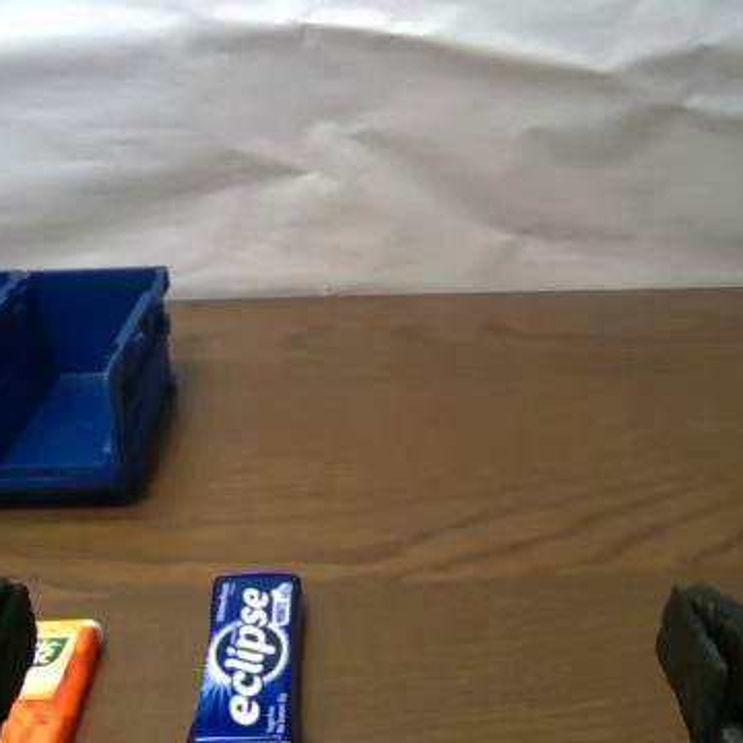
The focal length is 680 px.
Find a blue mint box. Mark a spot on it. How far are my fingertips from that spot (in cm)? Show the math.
Where the fingertips would meet: pixel (355, 585), depth ≈ 9.9 cm
Blue mint box: pixel (254, 649), depth ≈ 26.4 cm
Forward = object depth − fingertip depth = 26.4 − 9.9 = 16.5 cm
Right of the fingertips ≈ -3.9 cm
Down from the fingertips ≈ 7.6 cm
Straight-line distance = √(forward² + right² + down²) = √(16.5² + (-3.9)² + 7.6²) = 18.6 cm
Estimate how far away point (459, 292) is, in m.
0.622
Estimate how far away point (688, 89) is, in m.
0.543
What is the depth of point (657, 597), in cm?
31.8
